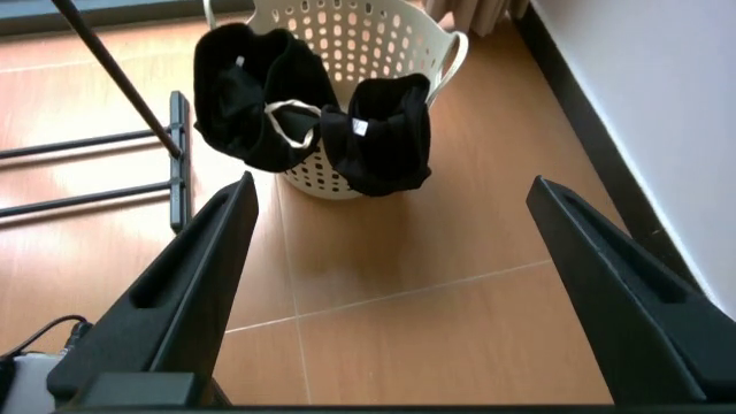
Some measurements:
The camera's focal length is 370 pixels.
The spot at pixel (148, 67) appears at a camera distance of 1.00 m.
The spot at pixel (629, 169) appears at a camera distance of 0.89 m.
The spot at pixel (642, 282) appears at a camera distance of 0.13 m.
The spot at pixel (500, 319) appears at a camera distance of 0.76 m.
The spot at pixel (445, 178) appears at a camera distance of 0.91 m.
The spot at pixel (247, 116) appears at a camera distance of 0.59 m.
